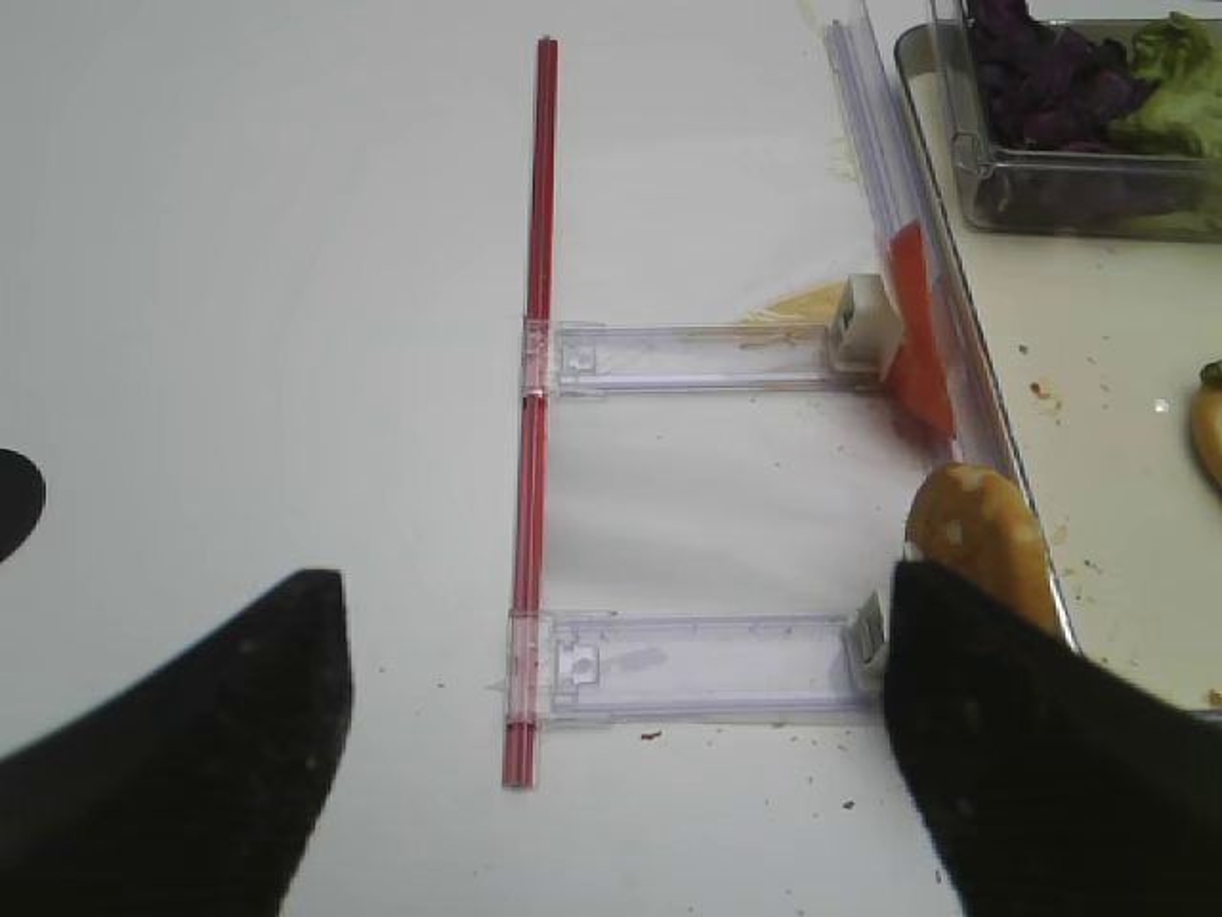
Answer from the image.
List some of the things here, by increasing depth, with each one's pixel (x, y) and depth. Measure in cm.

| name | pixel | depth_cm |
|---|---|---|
| brown potato | [972, 520] | 27.3 |
| red rod | [520, 742] | 31.7 |
| clear plastic rail | [583, 667] | 33.1 |
| beige tray | [1096, 348] | 40.6 |
| clear plastic rail | [562, 360] | 40.7 |
| clear plastic container | [1001, 188] | 42.3 |
| purple lettuce | [1041, 86] | 46.3 |
| green lettuce | [1177, 54] | 47.5 |

